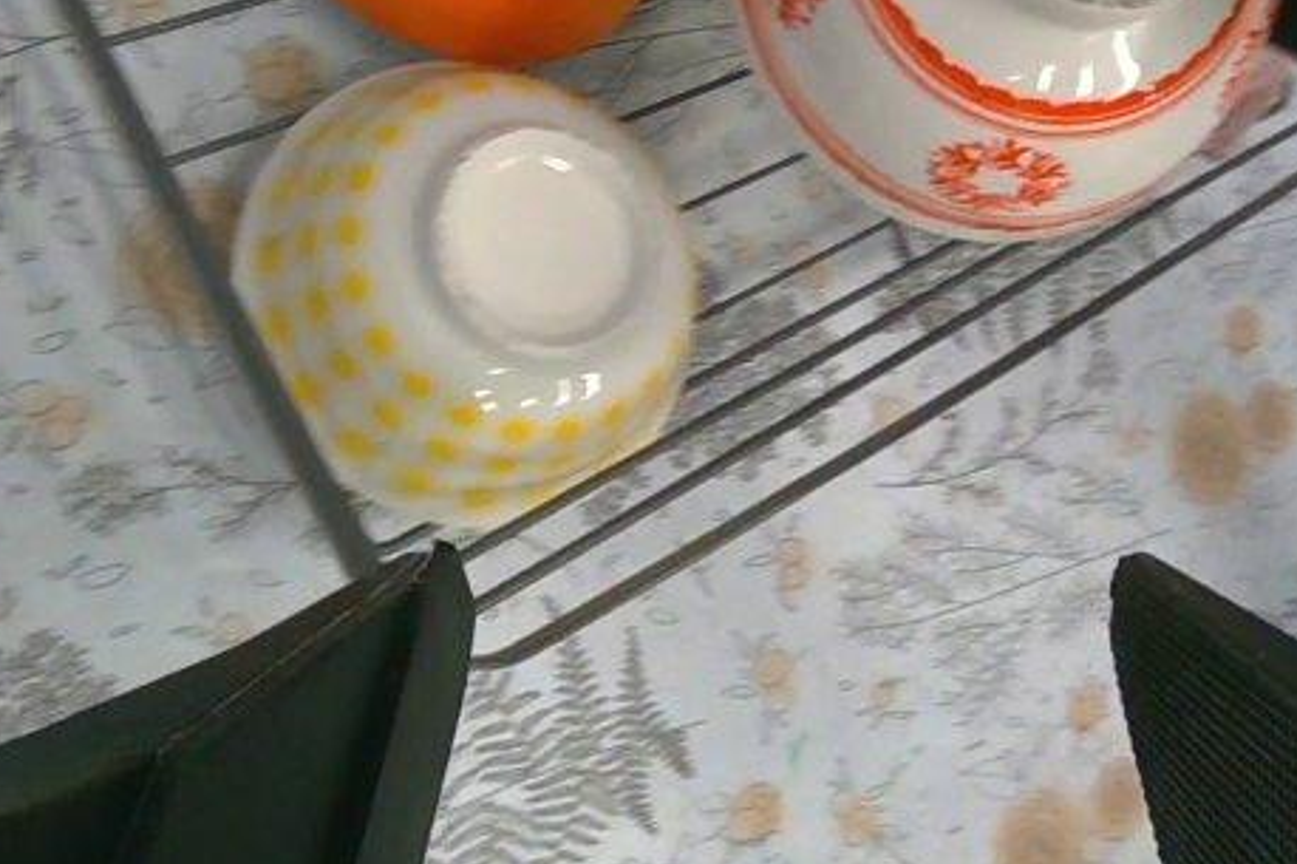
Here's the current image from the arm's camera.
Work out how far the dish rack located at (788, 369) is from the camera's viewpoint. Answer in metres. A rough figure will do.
0.39 metres
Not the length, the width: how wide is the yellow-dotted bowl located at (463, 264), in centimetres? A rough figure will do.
10 centimetres
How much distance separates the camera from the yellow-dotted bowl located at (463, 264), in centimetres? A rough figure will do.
27 centimetres
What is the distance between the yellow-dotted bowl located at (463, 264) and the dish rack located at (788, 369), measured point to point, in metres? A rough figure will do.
0.15 metres
